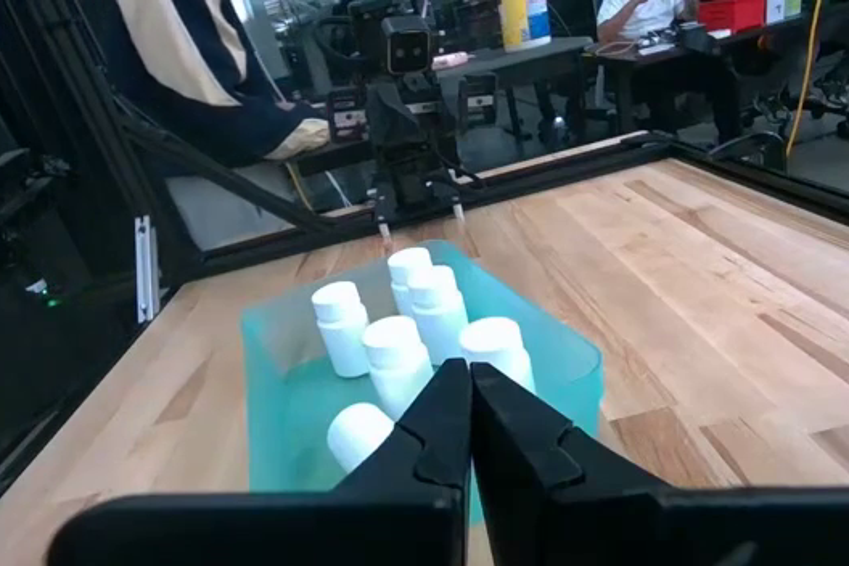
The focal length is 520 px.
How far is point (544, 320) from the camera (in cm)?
30.1
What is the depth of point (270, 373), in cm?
41.0
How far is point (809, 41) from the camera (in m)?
2.264
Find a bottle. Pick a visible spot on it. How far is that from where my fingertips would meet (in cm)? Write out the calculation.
Where the fingertips would meet: pixel (476, 379), depth ≈ 10.9 cm
Bottle: pixel (343, 320), depth ≈ 40.1 cm
Forward = object depth − fingertip depth = 40.1 − 10.9 = 29.2 cm
Right of the fingertips ≈ -7.5 cm
Down from the fingertips ≈ 0.4 cm
Total distance = √(forward² + right² + down²) = √(29.2² + (-7.5)² + 0.4²) = 30.2 cm
